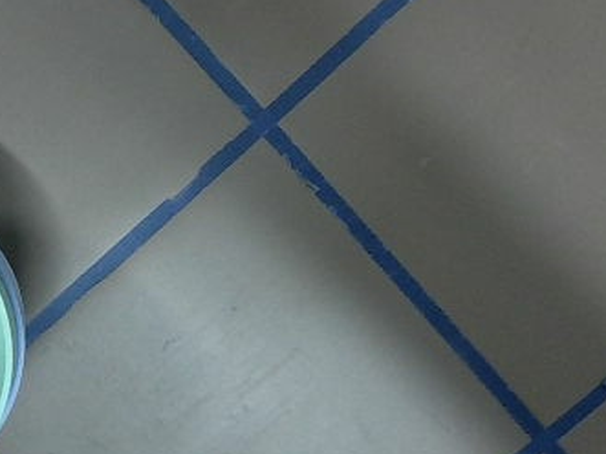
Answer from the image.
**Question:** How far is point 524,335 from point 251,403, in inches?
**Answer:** 6.1 in

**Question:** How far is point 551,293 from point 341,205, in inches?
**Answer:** 5.0 in

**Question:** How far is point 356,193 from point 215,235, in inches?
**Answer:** 3.1 in

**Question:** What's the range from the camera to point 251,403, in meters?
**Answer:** 0.474 m

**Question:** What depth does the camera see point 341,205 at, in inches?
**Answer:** 18.1 in

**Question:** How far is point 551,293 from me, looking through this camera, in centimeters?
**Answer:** 48.1 cm

